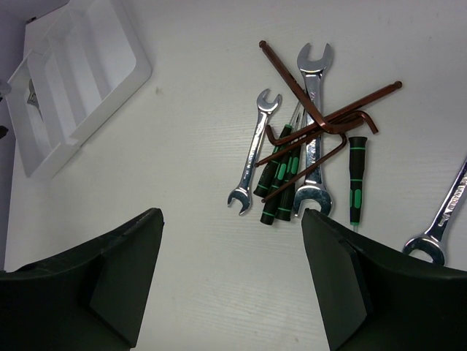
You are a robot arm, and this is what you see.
**Question:** What's the depth to the long silver wrench seen at 314,190? (Unit: cm) Round it.
**Answer:** 34 centimetres

**Question:** How far apart sideways are the gripper tips and the silver open-end wrench seen at 266,109, and in what direction? (Unit: cm) Round it.
**Answer:** Right 5 centimetres

**Question:** What lateral correction lines the TCP up with the long silver wrench seen at 314,190? (Unit: cm) Round it.
**Answer:** Right 10 centimetres

